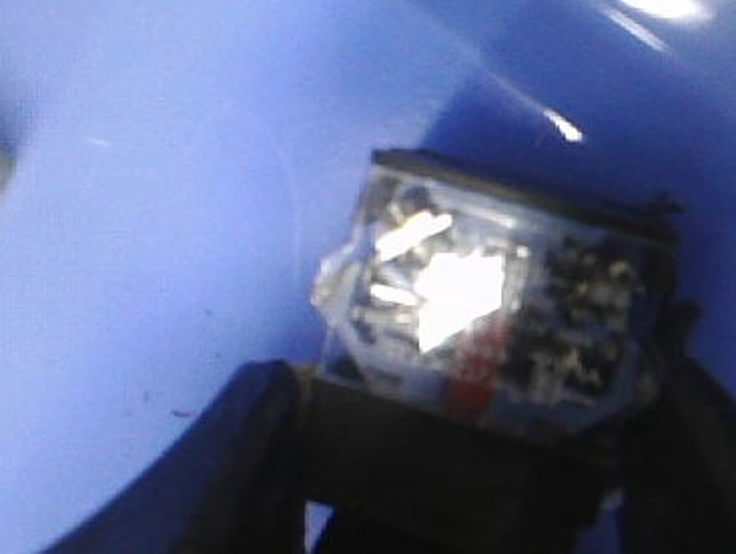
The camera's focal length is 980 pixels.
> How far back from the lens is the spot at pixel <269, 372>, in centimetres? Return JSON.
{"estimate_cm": 11.5}
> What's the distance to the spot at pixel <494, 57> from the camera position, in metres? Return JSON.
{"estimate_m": 0.127}
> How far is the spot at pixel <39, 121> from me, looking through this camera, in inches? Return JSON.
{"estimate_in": 5.7}
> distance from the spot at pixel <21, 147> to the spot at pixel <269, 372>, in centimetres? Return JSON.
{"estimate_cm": 5.8}
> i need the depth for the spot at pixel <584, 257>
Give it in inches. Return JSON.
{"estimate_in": 4.0}
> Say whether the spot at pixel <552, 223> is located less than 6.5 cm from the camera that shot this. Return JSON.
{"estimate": false}
